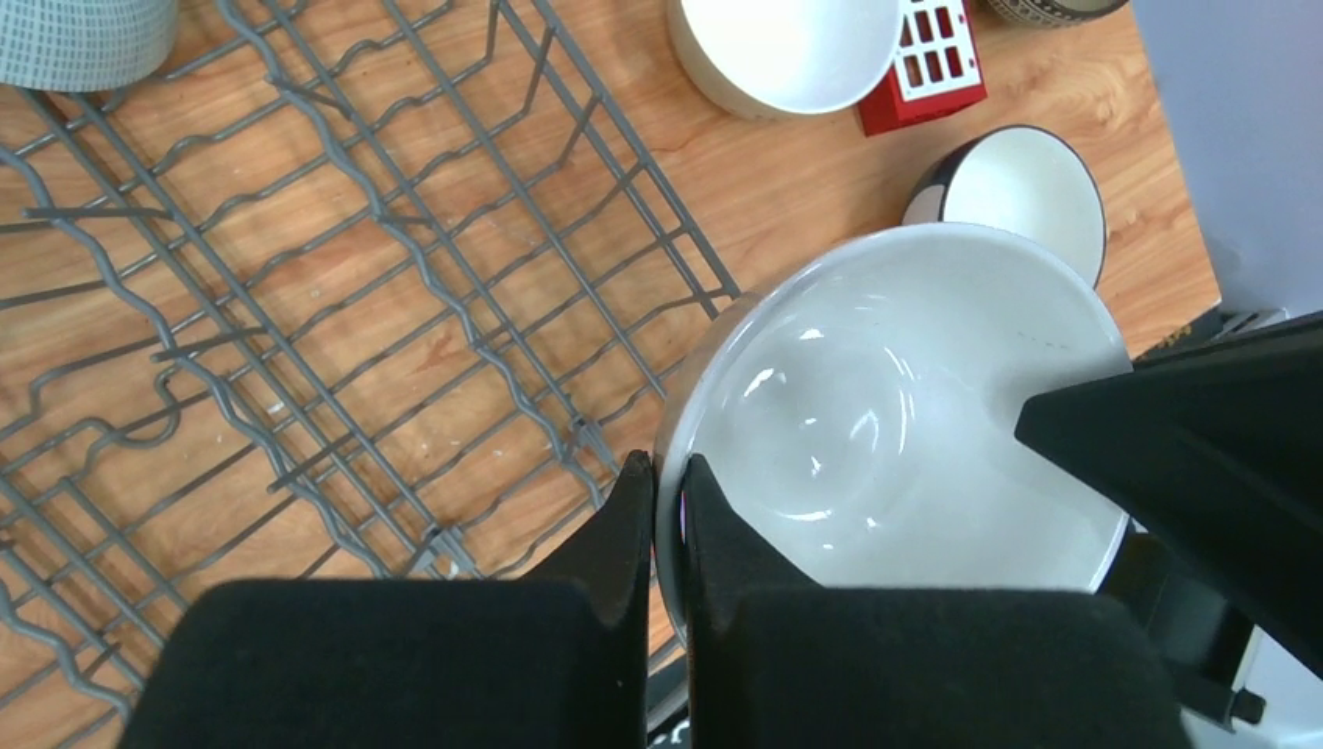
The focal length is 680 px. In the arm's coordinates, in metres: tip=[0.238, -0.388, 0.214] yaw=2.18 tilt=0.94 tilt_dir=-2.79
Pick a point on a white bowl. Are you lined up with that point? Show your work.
White bowl: at (857, 383)
Spot straight below the gripper: (544, 424)
Error right in the picture ≈ 0.059 m
Error up in the picture ≈ 0.020 m
Picture right, in the arm's axes = (cos(yaw), sin(yaw)) = (cos(2.18), sin(2.18)) = (-0.572, 0.820)
Picture up, in the arm's axes = (-sin(yaw), cos(yaw)) = (-0.820, -0.572)
Move = error right * picture right + error up * picture up = 0.059 * (-0.572, 0.820) + 0.020 * (-0.820, -0.572) = (-0.050, 0.037) m
New position = tip + move = (0.238, -0.388) + (-0.050, 0.037) = (0.188, -0.351) m
Distance to move = sqrt((-0.050)^2 + 0.037^2) = 0.062 m
Lined up (within 0.02 m)? 0.062 >= 0.02, so no
